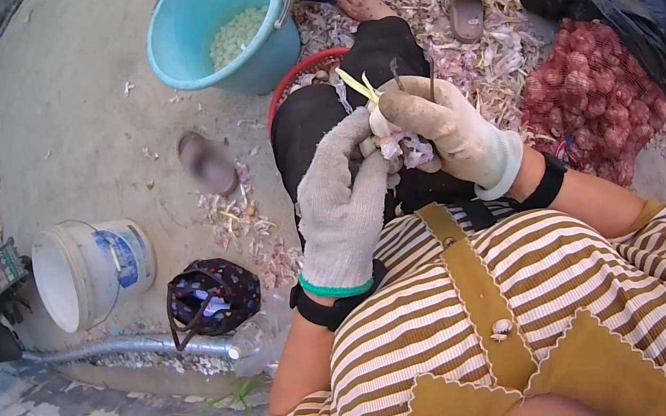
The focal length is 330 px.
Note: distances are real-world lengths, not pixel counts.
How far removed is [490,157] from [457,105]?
0.050 metres

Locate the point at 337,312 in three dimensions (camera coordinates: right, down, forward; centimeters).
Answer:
(0.3, 9.2, 27.7)

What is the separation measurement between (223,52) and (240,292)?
2.074ft

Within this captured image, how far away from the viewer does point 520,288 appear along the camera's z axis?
0.173 m

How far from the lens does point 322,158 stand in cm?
23.8

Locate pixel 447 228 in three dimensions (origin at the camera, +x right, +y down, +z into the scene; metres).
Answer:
(0.116, 0.021, 0.315)

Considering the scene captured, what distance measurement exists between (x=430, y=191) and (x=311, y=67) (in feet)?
1.581

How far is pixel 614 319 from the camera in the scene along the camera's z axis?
0.393ft

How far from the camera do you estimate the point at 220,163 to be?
857 millimetres

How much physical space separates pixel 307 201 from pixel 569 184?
230 mm

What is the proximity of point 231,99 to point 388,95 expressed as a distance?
2.413 ft

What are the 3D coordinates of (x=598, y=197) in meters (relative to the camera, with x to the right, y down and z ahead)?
(0.240, -0.009, 0.223)

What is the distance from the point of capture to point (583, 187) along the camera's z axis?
228 millimetres

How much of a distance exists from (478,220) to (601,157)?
0.675 metres

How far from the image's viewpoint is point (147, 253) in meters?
0.928

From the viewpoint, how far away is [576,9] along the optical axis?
46.6cm

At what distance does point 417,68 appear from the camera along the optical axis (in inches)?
17.13

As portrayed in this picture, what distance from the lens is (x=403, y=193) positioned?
1.364 ft
